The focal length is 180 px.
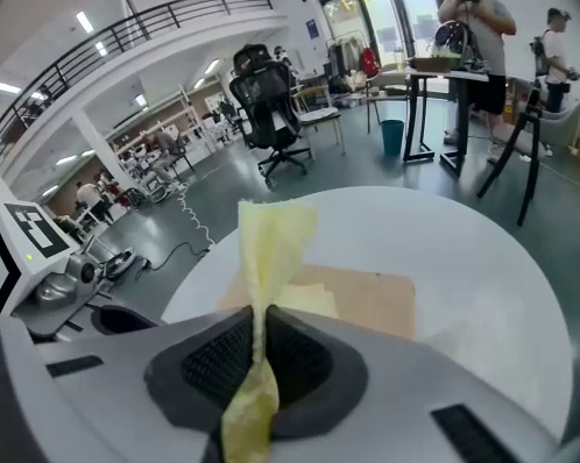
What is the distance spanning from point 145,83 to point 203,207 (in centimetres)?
412.0

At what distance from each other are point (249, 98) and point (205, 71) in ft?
16.606

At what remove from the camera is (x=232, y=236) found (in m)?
0.289

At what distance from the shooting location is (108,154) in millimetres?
2118

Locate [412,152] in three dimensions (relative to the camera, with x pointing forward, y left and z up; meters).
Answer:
(1.472, -1.213, 0.732)

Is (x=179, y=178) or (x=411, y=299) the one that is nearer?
(x=411, y=299)

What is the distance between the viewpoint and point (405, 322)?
0.113 m

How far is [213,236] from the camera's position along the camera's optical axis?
1393 millimetres

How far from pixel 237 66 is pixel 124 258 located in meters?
2.219

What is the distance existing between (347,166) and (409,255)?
1.556 meters

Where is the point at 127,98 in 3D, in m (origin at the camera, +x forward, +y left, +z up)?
(2.584, 4.012, 3.397)

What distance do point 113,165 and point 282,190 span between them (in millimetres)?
3507

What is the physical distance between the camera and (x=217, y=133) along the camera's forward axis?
3.910 metres

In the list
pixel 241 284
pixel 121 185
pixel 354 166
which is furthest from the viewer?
pixel 121 185

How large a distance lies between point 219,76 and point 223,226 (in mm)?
5540

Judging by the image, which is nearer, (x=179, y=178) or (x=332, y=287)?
(x=332, y=287)

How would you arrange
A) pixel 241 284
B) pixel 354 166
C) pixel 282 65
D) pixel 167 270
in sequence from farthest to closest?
pixel 354 166
pixel 167 270
pixel 282 65
pixel 241 284

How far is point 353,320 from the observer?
0.122 metres

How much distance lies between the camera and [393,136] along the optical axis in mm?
1397

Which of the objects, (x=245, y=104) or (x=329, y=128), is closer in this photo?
(x=245, y=104)

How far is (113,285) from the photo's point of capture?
1.296 meters

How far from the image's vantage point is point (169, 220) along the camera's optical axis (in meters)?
1.841

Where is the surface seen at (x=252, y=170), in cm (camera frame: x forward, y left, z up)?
(210.9, 47.0, 77.8)
